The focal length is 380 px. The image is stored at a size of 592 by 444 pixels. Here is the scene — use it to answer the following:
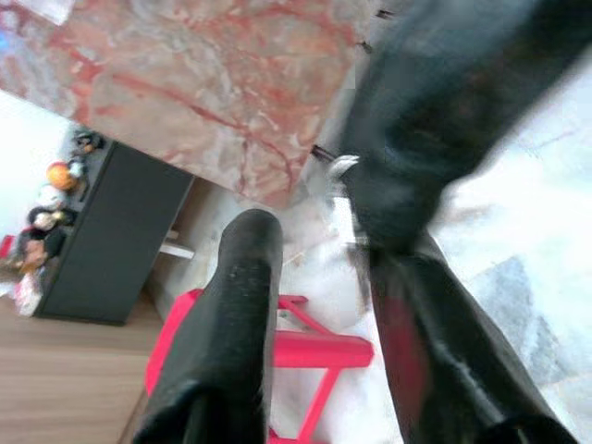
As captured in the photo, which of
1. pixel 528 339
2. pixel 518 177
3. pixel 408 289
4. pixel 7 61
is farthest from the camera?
pixel 518 177

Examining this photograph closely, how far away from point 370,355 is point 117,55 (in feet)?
2.917

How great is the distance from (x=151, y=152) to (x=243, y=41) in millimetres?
325

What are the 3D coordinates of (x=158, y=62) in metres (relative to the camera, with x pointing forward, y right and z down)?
(0.763, -0.286, -0.328)

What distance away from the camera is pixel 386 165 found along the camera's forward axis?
6.8 centimetres

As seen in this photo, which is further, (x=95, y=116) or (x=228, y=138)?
(x=228, y=138)

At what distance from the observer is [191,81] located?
0.807 m

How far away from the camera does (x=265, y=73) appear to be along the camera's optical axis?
2.917 ft

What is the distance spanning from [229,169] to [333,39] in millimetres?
430

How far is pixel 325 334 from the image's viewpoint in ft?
2.980

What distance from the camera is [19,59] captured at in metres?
0.650

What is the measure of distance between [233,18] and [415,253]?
88.1 cm

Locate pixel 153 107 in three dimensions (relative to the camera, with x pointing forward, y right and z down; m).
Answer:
(0.785, -0.306, -0.240)

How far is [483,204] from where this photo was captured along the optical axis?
2.872 feet

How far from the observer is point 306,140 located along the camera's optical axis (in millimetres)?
1007

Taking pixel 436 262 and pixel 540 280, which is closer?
pixel 436 262

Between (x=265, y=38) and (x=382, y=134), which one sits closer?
(x=382, y=134)

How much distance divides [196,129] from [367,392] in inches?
30.22

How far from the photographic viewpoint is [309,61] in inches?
36.98

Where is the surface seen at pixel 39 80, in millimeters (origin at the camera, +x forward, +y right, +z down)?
(672, -470, -256)

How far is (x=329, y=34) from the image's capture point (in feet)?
3.101

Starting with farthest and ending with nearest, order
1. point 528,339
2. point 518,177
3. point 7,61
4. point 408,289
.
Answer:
point 518,177, point 528,339, point 7,61, point 408,289

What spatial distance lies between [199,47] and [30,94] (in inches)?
13.06
